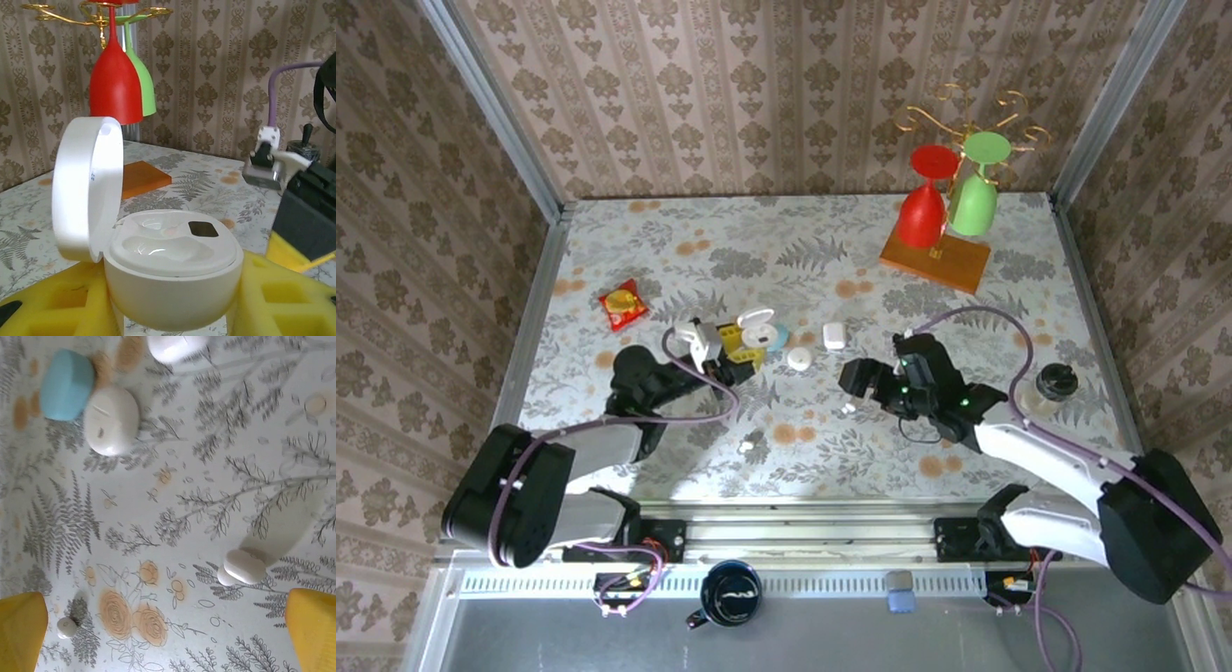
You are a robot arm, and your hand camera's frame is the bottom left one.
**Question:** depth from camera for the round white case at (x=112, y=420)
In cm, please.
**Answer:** 19.0 cm.

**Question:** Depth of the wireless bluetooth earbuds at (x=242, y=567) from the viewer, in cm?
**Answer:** 13.9 cm.

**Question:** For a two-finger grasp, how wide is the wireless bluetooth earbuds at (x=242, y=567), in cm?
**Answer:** 1.6 cm.

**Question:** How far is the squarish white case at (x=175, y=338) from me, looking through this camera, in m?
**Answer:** 0.155 m.

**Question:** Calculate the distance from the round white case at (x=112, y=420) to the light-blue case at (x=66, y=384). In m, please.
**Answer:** 0.060 m.

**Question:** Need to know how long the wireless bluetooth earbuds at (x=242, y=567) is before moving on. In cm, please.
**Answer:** 2.4 cm.

